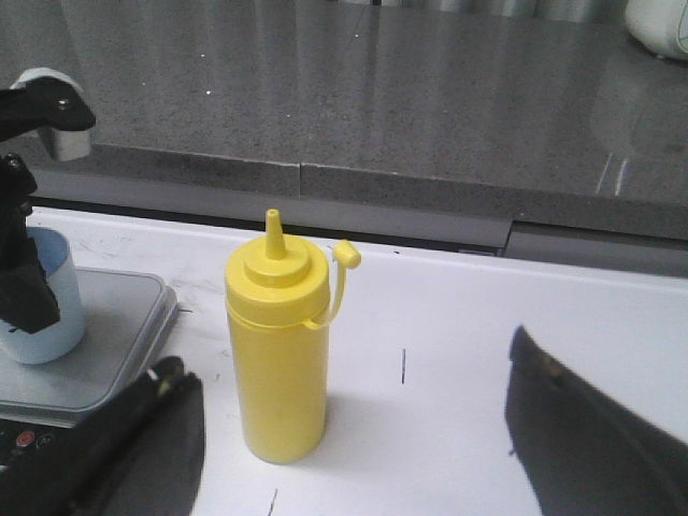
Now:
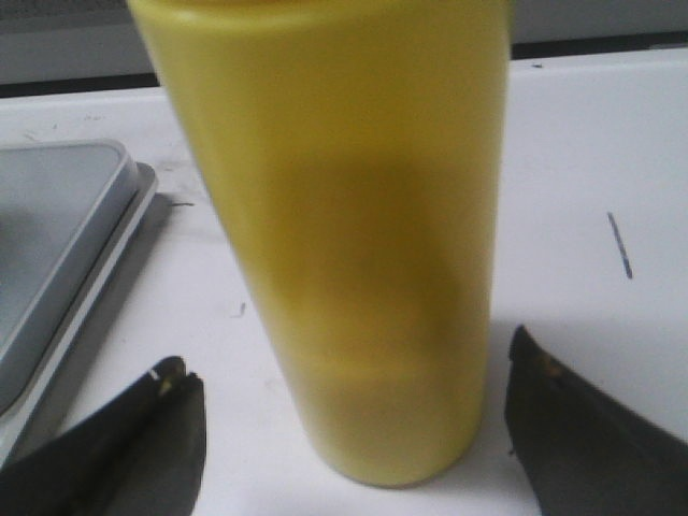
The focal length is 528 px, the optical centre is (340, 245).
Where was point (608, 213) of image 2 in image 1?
[404, 348]
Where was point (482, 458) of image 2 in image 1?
[317, 456]
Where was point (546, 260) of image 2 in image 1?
[368, 370]
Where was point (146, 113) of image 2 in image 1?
[163, 241]
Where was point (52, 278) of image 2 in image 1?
[130, 354]
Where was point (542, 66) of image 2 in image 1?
[399, 252]
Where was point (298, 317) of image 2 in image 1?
[253, 391]
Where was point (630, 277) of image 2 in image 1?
[402, 383]
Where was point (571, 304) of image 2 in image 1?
[373, 393]
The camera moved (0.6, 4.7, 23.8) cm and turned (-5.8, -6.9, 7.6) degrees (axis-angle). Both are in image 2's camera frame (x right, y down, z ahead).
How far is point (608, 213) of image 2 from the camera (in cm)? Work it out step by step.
In image 1: (404, 348)
Lens distortion: small
Without the rotation = (404, 348) rotated by (5.8, 6.9, -7.6) degrees = (478, 282)
Disparity in x = 478 − 608 = -130 px
Pixels from centre = 478 − 340 = 138 px
Depth = (focal length × move right − pixels from centre × move ahead) / disparity = (528 × 0.6 − 138 × 23.8) / (-130) = (316.8 − 3284.4) / (-130) = -2967.6 / (-130) = 22.8 cm
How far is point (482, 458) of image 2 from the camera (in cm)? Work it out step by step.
In image 1: (317, 456)
Lens distortion: small
Without the rotation = (317, 456) rotated by (5.8, 6.9, -7.6) degrees = (404, 394)
Disparity in x = 404 − 482 = -78 px
Pixels from centre = 404 − 340 = 64 px
Depth = (focal length × move right − pixels from centre × move ahead) / disparity = (528 × 0.6 − 64 × 23.8) / (-78) = (316.8 − 1523.2) / (-78) = -1206.4 / (-78) = 15.5 cm
